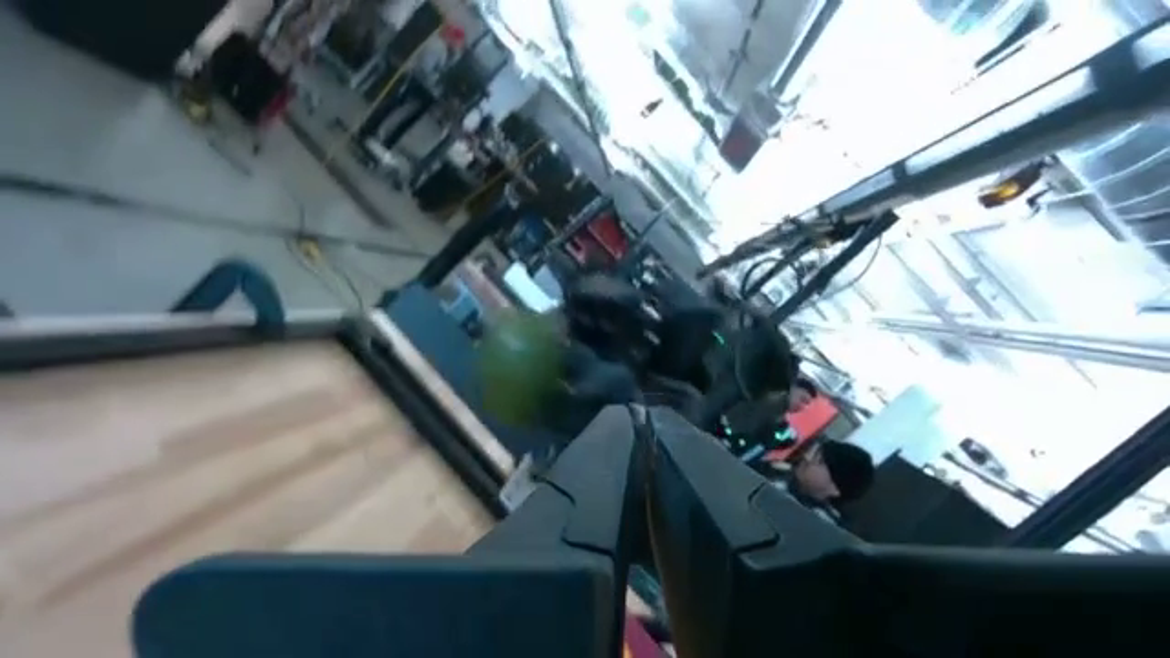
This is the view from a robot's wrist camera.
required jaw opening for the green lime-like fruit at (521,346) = 4.8 cm
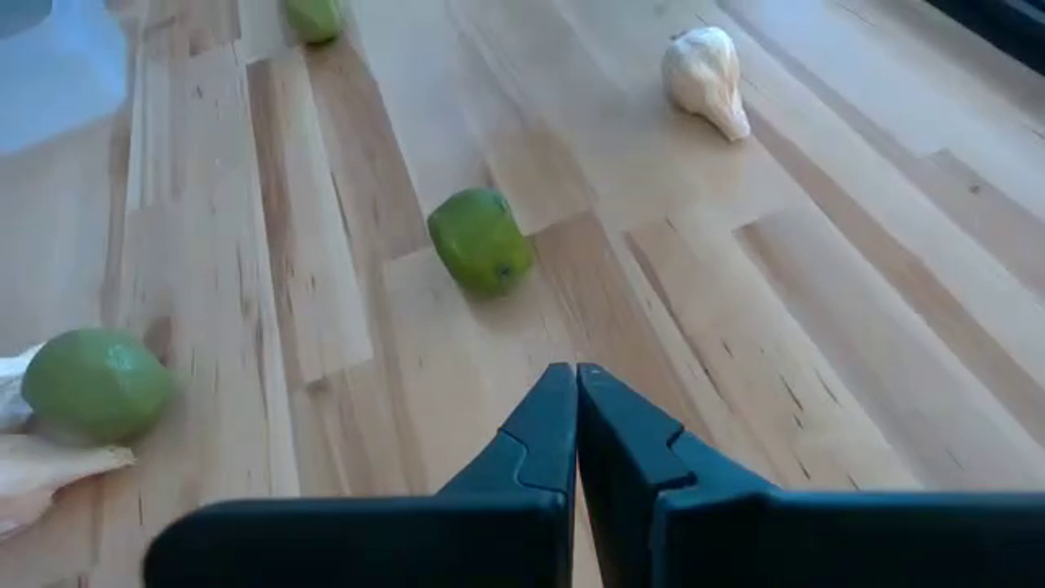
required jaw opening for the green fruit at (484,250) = 3.5 cm
